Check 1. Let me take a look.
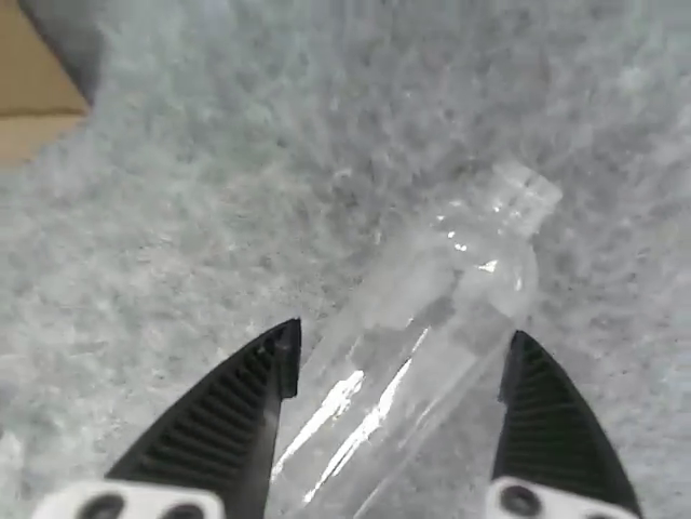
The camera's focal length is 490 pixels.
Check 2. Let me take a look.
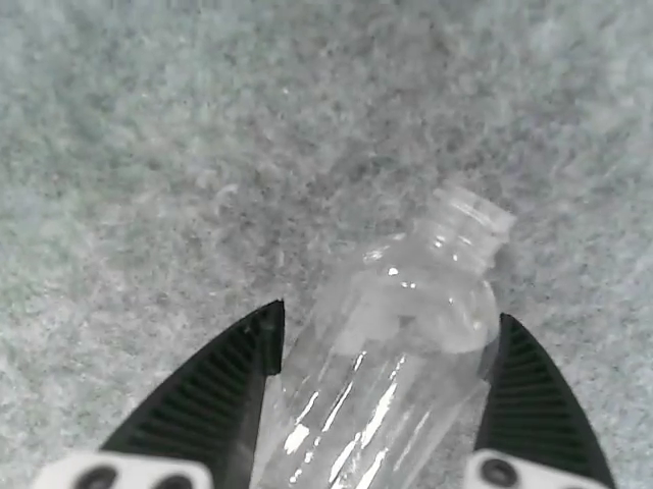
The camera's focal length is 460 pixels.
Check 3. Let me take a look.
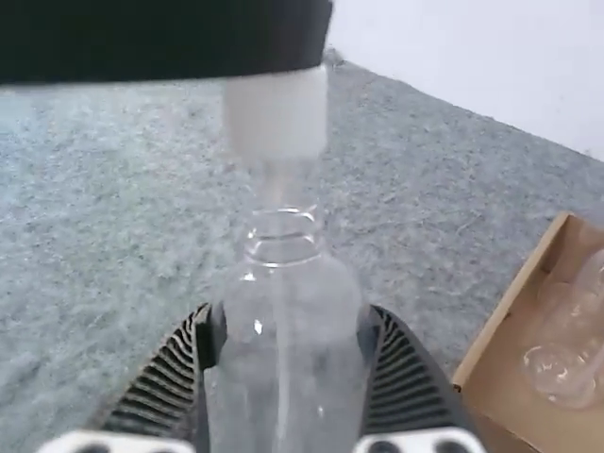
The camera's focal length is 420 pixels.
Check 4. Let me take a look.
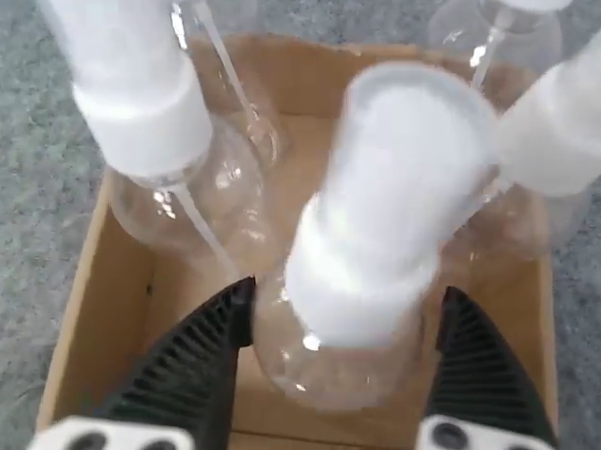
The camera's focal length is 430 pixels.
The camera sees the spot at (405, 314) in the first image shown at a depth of 6.4 in.
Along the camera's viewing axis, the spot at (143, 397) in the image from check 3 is 3.2 in out.
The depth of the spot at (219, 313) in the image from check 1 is 6.6 in.
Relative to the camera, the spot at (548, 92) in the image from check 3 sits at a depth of 15.7 in.
